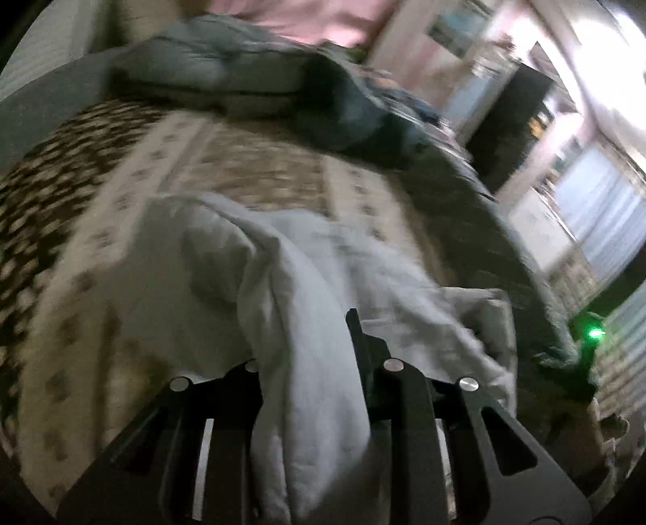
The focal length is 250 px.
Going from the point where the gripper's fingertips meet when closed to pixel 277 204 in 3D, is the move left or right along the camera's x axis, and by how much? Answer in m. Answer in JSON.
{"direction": "left", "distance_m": 0.101}

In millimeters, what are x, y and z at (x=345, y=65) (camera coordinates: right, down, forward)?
(94, -730, 735)

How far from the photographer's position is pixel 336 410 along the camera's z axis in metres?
0.07

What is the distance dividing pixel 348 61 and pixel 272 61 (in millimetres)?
303

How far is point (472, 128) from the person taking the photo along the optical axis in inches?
73.36

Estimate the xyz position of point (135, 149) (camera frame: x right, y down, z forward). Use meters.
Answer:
(-0.518, -0.303, 0.505)

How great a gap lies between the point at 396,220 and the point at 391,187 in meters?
0.21

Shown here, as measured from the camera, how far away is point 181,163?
0.54 m

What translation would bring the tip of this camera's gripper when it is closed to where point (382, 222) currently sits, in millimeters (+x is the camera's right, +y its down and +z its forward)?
(176, -137, 565)

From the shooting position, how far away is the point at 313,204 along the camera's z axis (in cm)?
62.1

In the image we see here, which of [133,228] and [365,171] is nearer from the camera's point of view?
[133,228]

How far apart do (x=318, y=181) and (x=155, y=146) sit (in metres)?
0.50

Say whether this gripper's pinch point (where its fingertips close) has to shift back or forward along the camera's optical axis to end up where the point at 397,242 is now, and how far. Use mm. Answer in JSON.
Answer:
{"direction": "forward", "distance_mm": 524}

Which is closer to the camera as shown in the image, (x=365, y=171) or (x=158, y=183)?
(x=158, y=183)

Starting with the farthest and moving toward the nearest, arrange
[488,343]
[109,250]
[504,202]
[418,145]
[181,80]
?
[504,202]
[418,145]
[181,80]
[488,343]
[109,250]

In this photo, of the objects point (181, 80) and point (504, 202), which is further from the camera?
point (504, 202)

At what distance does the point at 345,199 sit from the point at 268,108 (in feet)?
1.70

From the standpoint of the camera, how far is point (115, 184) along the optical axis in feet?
1.35

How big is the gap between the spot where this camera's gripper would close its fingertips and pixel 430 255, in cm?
61.8

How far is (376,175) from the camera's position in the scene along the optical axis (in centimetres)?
90.5

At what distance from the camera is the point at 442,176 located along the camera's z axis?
796 mm

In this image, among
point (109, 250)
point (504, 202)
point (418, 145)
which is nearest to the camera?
point (109, 250)

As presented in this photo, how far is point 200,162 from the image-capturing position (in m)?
0.56

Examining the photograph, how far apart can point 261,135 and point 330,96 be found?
0.28 meters

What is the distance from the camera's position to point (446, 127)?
4.678ft

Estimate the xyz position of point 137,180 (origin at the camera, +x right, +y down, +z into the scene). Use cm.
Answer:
(-42.6, -18.0, 44.4)

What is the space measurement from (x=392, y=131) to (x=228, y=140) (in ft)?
2.05
